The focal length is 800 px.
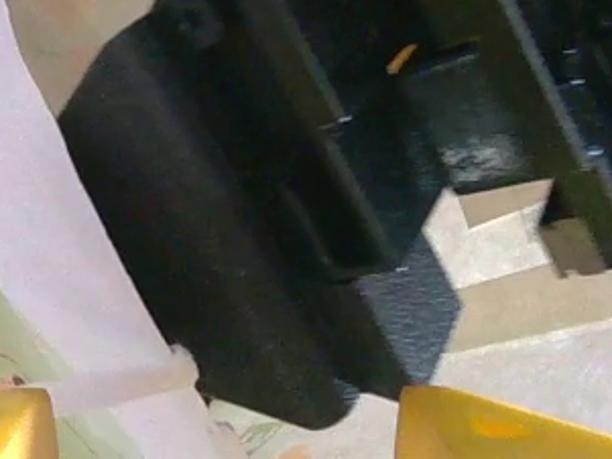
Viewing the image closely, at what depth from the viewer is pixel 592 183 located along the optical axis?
0.342 feet

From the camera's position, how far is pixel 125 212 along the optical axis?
0.359 ft

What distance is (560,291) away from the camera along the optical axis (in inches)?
8.03

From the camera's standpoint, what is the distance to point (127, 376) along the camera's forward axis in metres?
0.116

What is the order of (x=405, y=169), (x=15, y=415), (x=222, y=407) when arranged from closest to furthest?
1. (x=15, y=415)
2. (x=405, y=169)
3. (x=222, y=407)

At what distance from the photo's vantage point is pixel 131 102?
97 mm

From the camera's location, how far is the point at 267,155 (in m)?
0.102

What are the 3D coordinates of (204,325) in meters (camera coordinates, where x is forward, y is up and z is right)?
(0.114, -0.013, -0.014)

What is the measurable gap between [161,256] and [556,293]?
0.405 feet

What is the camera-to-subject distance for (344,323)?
0.108 metres

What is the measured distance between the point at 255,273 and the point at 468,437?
0.035 metres

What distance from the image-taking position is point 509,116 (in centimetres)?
10.0

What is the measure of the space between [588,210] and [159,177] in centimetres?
5.5

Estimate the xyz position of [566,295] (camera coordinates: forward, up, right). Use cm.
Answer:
(20.3, -1.5, 6.2)

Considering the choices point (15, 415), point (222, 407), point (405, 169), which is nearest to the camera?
point (15, 415)

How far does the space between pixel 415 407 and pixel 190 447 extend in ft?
0.146

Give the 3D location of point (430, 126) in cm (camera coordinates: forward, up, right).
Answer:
(10.5, 1.3, 1.6)

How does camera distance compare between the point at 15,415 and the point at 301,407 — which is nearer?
the point at 15,415

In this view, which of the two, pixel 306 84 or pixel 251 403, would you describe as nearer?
pixel 306 84

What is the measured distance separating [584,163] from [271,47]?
0.041 meters

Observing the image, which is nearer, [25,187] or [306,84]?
[306,84]

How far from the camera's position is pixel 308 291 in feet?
0.355

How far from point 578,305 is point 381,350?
0.359ft
